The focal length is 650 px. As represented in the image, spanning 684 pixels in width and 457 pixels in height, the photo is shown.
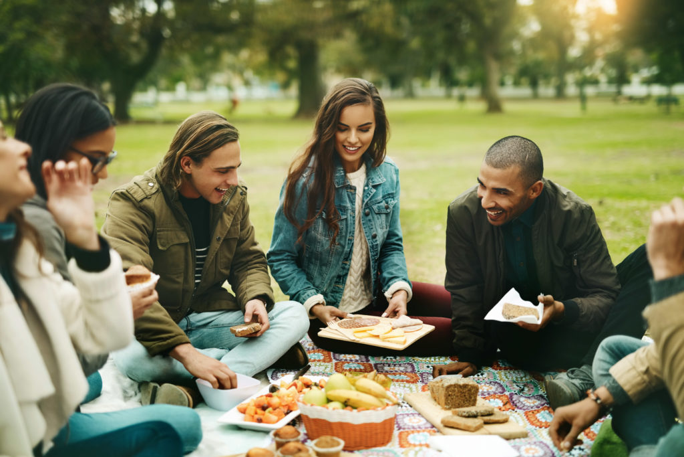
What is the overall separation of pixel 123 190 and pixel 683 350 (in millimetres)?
2874

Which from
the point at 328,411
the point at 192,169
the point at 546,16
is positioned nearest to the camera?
the point at 328,411

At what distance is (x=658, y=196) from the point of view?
393 inches

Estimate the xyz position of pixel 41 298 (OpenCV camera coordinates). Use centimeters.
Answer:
(-99, 23, 212)

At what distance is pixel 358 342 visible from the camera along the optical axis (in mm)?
3732

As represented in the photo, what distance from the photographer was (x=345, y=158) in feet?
14.2

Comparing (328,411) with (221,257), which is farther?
(221,257)

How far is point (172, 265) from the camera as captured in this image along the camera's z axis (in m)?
3.75

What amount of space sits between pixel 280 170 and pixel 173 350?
10370 mm

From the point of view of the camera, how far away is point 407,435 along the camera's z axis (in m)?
3.23

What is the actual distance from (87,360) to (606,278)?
2824 millimetres

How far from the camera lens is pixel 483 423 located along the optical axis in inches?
126

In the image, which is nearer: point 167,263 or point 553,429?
point 553,429

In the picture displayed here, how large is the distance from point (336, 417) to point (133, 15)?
89.8 ft

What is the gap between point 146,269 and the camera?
2.95 meters

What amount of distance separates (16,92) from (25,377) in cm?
2240

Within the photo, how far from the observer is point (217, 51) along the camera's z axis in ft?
101

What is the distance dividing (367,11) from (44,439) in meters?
26.3

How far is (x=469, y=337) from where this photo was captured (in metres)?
3.92

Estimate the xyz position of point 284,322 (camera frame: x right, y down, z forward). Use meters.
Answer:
(-0.34, 0.56, 3.89)

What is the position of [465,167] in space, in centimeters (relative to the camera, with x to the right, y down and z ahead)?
(262, -129, 1375)

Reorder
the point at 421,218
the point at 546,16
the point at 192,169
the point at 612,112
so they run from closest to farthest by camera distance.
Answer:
the point at 192,169, the point at 421,218, the point at 612,112, the point at 546,16

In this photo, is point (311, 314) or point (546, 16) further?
point (546, 16)
